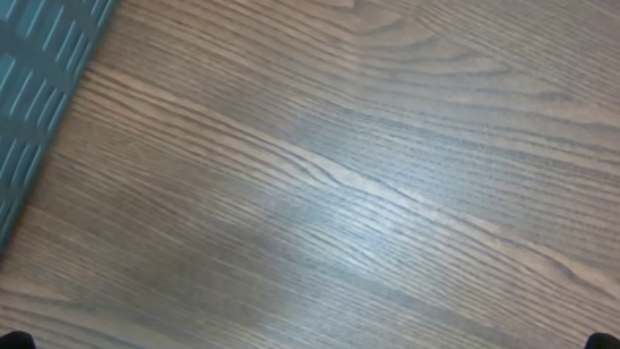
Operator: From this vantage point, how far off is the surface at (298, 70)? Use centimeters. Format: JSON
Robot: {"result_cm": 38.0}
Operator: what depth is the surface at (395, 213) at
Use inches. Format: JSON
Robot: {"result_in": 15.0}
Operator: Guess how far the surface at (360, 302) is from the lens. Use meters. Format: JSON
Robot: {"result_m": 0.375}
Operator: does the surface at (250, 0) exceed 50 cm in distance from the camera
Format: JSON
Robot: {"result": false}
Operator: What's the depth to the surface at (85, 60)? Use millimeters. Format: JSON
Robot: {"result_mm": 347}
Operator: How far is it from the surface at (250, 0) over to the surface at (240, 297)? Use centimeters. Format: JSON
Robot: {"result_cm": 21.7}
